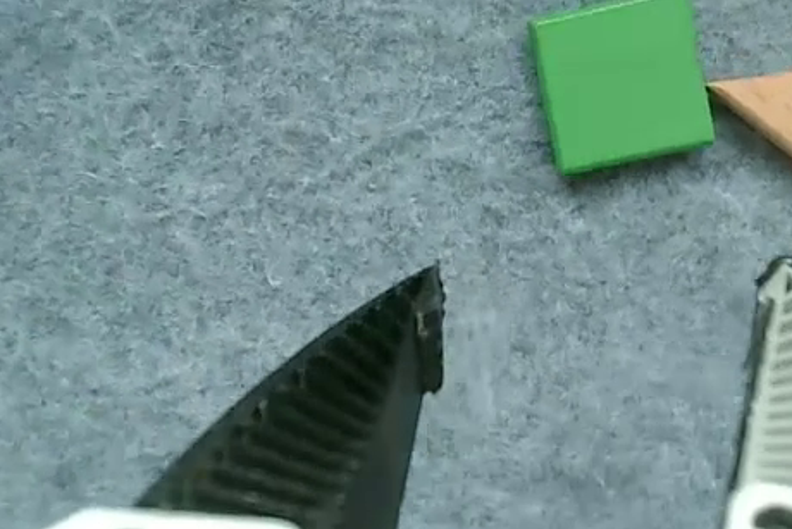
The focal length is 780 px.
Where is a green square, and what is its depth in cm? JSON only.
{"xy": [617, 64], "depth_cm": 17.1}
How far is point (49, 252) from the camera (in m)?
0.199
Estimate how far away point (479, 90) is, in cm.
18.5
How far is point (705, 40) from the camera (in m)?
0.179
